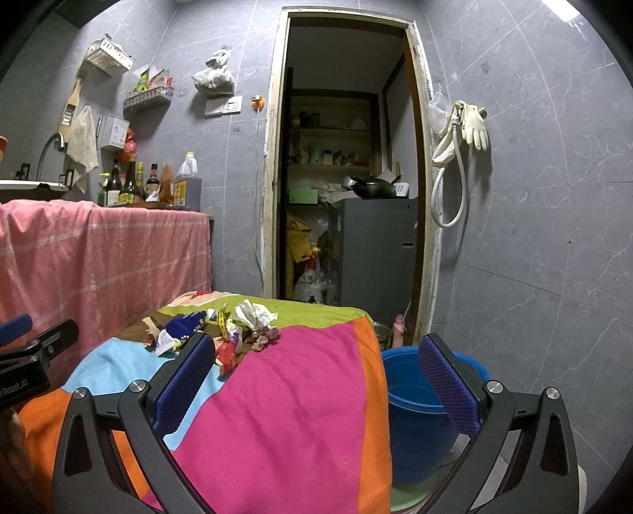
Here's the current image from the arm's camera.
Q: Out of the spot at pixel (470, 138) and the spot at pixel (236, 446), which is closer in? Answer in a sentence.
A: The nearer to the camera, of the spot at pixel (470, 138) and the spot at pixel (236, 446), is the spot at pixel (236, 446).
Q: Depth-wise, the spot at pixel (162, 176) or the spot at pixel (181, 412): which comes first? Answer in a sentence.
A: Looking at the spot at pixel (162, 176) and the spot at pixel (181, 412), what sits nearer the lens is the spot at pixel (181, 412).
Q: What distance separates the spot at pixel (392, 387) from the camera, in centimeters? Answer in a sentence.
A: In camera coordinates, the spot at pixel (392, 387) has a depth of 54.8 cm.
Q: Any idea how far the spot at pixel (267, 203) is from the spot at pixel (502, 170), in centimeters? Answer in a sentence.
A: In the real scene, the spot at pixel (267, 203) and the spot at pixel (502, 170) are separated by 92.0 cm, point to point.
